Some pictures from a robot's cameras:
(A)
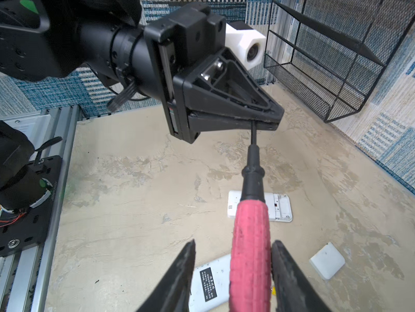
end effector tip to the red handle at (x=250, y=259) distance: 0.7 inches
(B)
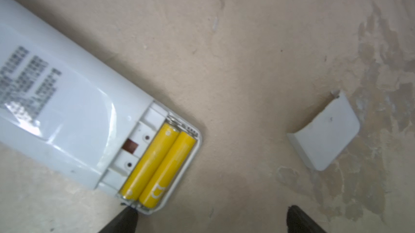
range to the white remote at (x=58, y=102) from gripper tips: 3.7 inches
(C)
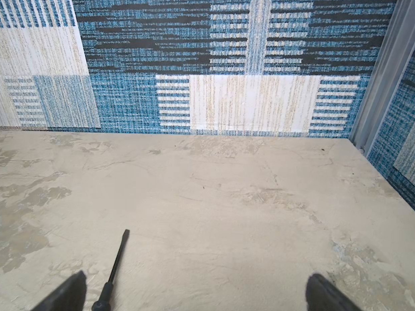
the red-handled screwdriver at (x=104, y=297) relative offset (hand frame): 3.2 inches to the left, 4.2 inches down, 2.7 inches forward
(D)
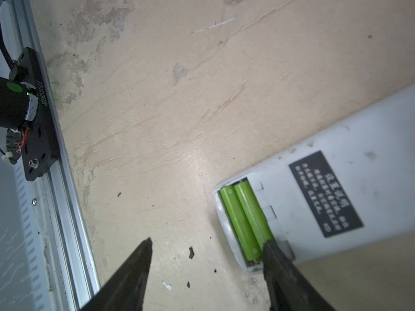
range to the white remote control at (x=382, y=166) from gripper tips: 3.7 inches
